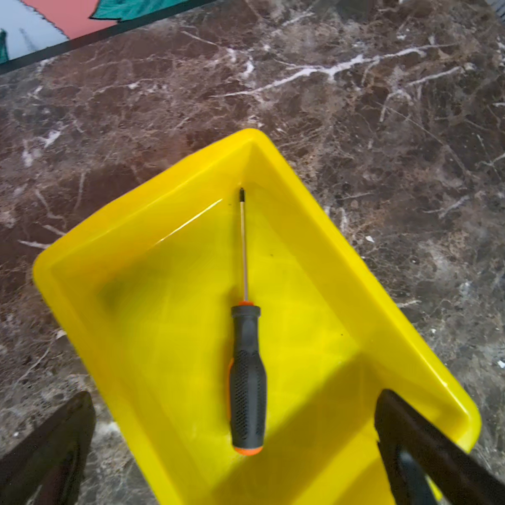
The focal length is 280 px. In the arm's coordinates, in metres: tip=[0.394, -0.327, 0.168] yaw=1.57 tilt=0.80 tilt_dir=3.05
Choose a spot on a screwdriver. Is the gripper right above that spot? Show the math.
Screwdriver: pixel (248, 376)
Spot straight below the gripper: (215, 374)
Gap right in the image ~ 0.023 m
Gap up in the image ~ 0.001 m
Image right, in the arm's axes = (cos(yaw), sin(yaw)) = (cos(1.57), sin(1.57)) = (0.001, 1.000)
Image up, in the arm's axes = (-sin(yaw), cos(yaw)) = (-1.000, 0.001)
Move = gap right * image right + gap up * image up = 0.023 * (0.001, 1.000) + 0.001 * (-1.000, 0.001) = (-0.001, 0.023) m
Goal = tip + move = (0.394, -0.327) + (-0.001, 0.023) = (0.393, -0.304) m
Length of the move = sqrt((-0.001)**2 + 0.023**2) = 0.023 m
Lined up (within 0.02 m)? 0.023 >= 0.02, so no
